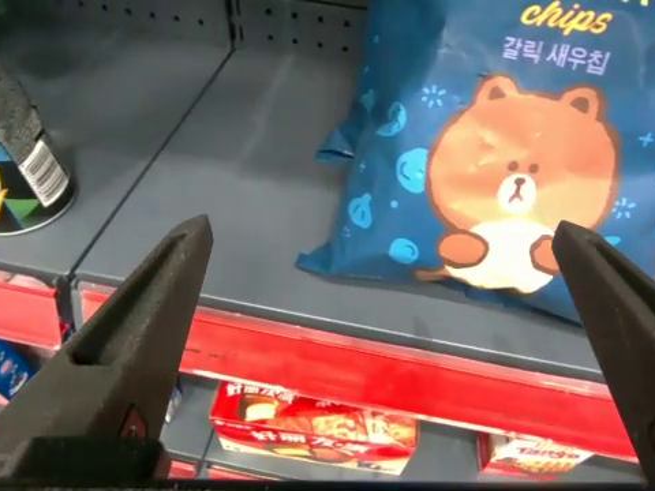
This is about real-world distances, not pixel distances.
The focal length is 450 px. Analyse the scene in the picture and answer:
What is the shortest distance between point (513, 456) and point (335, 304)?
1.401ft

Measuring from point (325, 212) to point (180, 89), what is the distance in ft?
0.65

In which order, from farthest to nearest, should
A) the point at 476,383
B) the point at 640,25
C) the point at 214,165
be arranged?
the point at 214,165, the point at 476,383, the point at 640,25

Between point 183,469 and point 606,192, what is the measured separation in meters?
0.63

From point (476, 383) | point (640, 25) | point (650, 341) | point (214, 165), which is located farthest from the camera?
point (214, 165)

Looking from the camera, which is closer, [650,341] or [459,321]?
[650,341]

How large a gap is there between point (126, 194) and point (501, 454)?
1.690 feet

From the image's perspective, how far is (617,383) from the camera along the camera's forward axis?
8.7 cm

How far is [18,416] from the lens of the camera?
67 millimetres

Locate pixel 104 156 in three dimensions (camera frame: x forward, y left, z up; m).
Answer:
(0.340, 0.166, 0.067)

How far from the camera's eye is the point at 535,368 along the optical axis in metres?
0.24

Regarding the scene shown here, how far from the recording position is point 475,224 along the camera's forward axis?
0.20 metres

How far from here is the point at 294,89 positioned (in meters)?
0.40

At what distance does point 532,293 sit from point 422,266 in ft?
0.19

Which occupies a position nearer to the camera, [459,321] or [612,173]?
[612,173]

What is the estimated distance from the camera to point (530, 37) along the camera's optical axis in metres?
0.18

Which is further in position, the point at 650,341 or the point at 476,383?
the point at 476,383

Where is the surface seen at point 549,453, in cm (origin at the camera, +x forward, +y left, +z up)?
(51.3, -26.6, -25.0)

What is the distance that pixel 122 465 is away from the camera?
0.06 metres

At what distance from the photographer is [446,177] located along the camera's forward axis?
200 mm

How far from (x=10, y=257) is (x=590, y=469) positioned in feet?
2.34

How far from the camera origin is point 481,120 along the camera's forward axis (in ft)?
0.63

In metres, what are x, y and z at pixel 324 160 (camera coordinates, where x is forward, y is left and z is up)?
(0.340, 0.002, 0.065)
